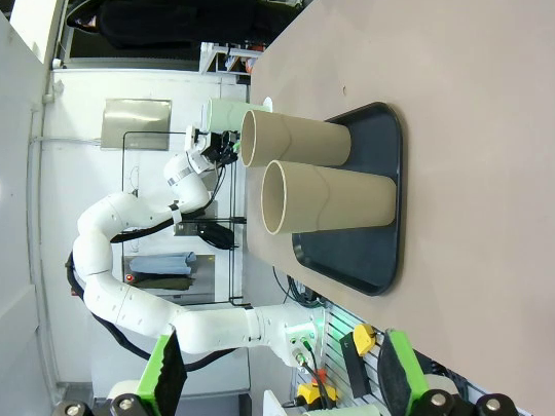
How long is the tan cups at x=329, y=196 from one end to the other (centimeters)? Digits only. 17.1
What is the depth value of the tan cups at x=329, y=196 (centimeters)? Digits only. 41.1
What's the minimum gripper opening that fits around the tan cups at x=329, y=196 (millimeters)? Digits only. 73
